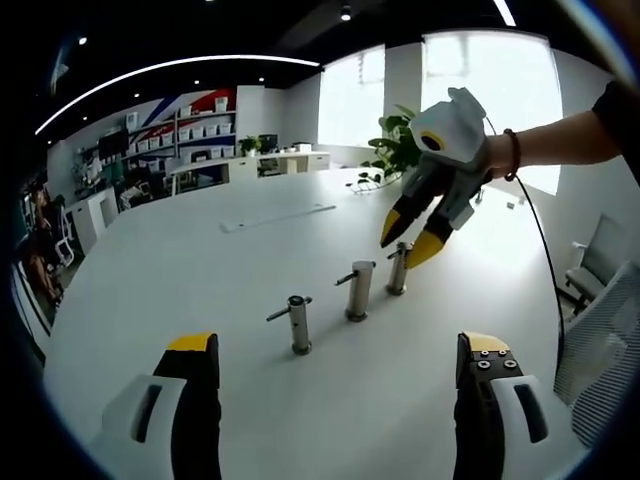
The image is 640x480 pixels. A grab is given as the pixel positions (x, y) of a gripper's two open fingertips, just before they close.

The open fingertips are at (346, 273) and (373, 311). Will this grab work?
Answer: Yes

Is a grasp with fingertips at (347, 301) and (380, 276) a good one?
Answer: No

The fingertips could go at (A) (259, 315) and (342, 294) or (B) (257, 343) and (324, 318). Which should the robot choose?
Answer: B

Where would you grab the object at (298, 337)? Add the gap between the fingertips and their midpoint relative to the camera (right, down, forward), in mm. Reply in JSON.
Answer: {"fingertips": [[280, 321], [311, 340]], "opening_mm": 33, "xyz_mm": [-31, 71, 160]}

